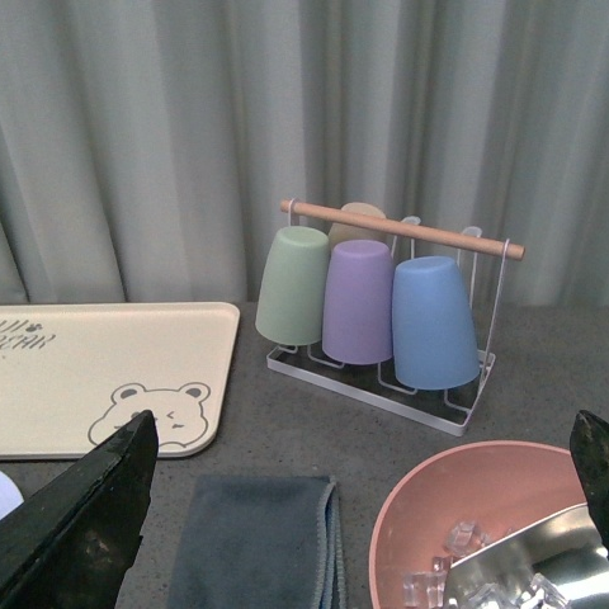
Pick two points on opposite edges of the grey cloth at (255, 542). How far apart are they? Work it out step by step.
Actual size ~ 12.5 cm
Edge pixels: (180, 542), (340, 542)
Size in pixels = 340 - 180 = 160 px
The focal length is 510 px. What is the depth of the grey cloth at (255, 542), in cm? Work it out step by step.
Depth = focal length * actual size / size in pixels = 510 * 12.5 / 160 = 39.8 cm
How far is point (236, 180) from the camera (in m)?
0.655
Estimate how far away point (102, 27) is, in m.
0.550
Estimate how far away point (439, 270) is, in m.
0.440
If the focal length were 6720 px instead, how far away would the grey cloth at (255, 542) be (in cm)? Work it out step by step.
Depth = focal length * actual size / size in pixels = 6720 * 12.5 / 160 = 525.0 cm
